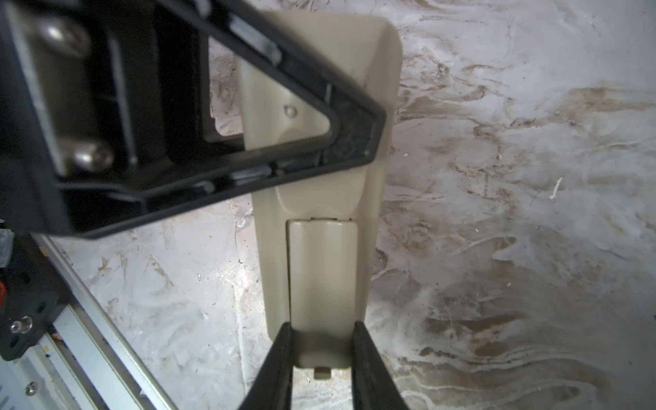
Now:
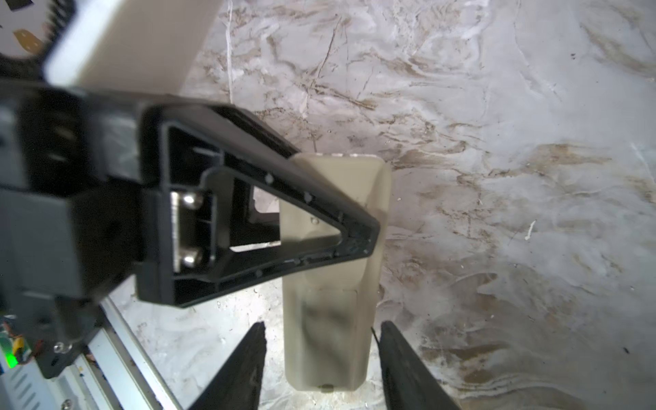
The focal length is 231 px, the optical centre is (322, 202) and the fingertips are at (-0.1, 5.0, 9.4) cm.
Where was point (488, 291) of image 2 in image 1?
[505, 257]
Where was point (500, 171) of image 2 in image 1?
[524, 120]
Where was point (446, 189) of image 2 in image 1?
[460, 142]
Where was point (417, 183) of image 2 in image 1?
[427, 136]
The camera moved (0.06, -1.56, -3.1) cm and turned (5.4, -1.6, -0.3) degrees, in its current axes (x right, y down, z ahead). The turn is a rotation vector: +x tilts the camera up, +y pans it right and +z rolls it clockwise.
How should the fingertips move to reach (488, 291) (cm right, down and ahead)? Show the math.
In image 1: (505, 257)
Lens distortion: small
Without the rotation = (505, 257) rotated by (-5.4, 1.6, 0.3) degrees = (521, 283)
Parallax in x = 521 - 488 = 33 px
Pixels from centre = 521 - 322 = 199 px
Depth = (focal length · move right - pixels from centre · move ahead) / parallax = (231 · 0.06 - 199 · (-3.1)) / 33 = (13.86 - (-616.9)) / 33 = 630.76 / 33 = 19.1 cm
Right of the camera ≈ 13.7 cm
Down from the camera ≈ 6.9 cm
Offset = (right, down, depth) - fingertips = (13.7, 6.9, 19.1) - (-0.1, 5.0, 9.4) = (13.8, 1.9, 9.7) cm
Would the fingertips close on that exact spot? no
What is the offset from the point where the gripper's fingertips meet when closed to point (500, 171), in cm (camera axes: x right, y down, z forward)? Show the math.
In image 1: (524, 120)
Lens distortion: small
Without the rotation = (524, 120) rotated by (-5.4, 1.6, 0.3) degrees = (530, 143)
Parallax in x = 530 - 500 = 30 px
Pixels from centre = 530 - 322 = 208 px
Depth = (focal length · move right - pixels from centre · move ahead) / parallax = (231 · 0.06 - 208 · (-3.1)) / 30 = (13.86 - (-644.8)) / 30 = 658.66 / 30 = 22.0 cm
Right of the camera ≈ 16.9 cm
Down from the camera ≈ -2.8 cm
Offset = (right, down, depth) - fingertips = (16.9, -2.8, 22.0) - (-0.1, 5.0, 9.4) = (17.0, -7.8, 12.6) cm
Would the fingertips close on that exact spot? no
